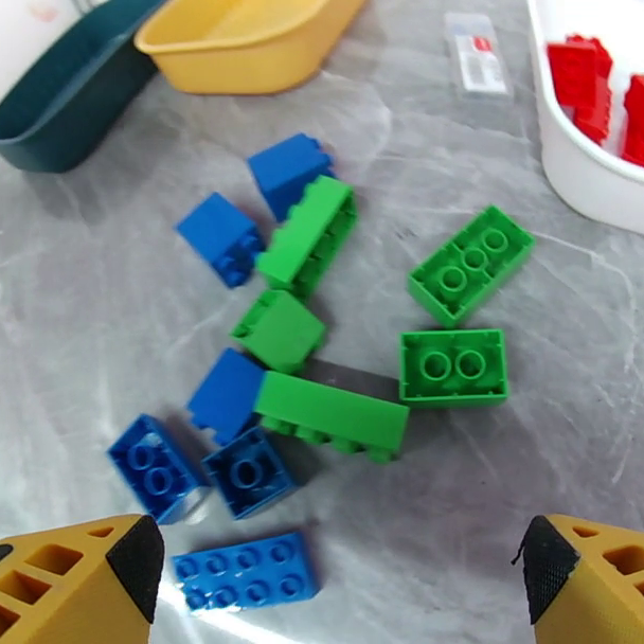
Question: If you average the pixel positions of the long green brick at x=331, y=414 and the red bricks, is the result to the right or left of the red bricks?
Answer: left

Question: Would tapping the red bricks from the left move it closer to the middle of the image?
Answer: no

